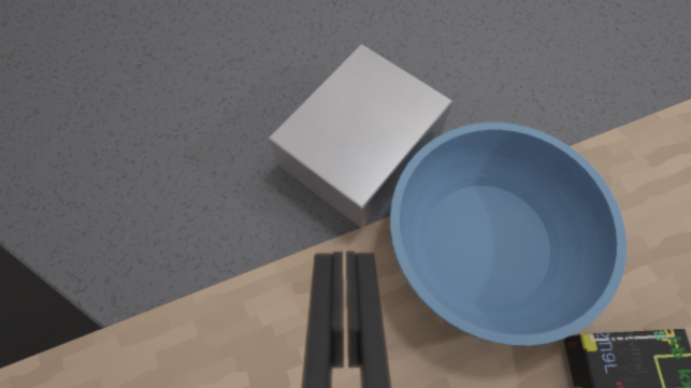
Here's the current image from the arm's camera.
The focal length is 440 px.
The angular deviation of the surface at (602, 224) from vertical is 13 deg.
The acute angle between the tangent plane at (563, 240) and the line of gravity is 39 deg.
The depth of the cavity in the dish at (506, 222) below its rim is 37 millimeters.
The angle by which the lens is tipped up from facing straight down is 22 deg.
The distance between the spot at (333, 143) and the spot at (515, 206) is 115 millimeters.
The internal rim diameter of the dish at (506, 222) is 107 millimeters.
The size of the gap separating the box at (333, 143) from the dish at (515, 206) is 5 millimeters.
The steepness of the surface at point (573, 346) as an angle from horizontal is 90 deg.
